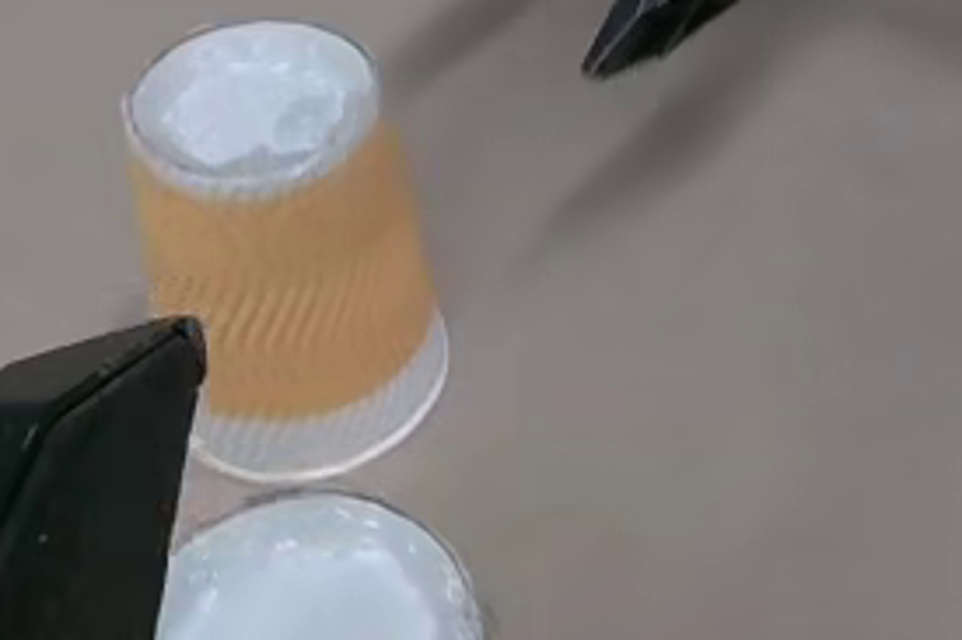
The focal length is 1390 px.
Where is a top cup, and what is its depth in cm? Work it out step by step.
Position in the image: (271, 169)
Edge pixels: (153, 280), (415, 219)
Span in the image = sqrt((415 - 153)**2 + (280 - 219)**2) = 269 px
True span ~ 5.7 cm
Distance from the camera = focal length * true span / span in the image = 1390 * 5.7 / 269 = 29.5 cm
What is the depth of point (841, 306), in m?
0.35
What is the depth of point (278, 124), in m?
0.28
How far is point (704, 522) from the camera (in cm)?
30.5
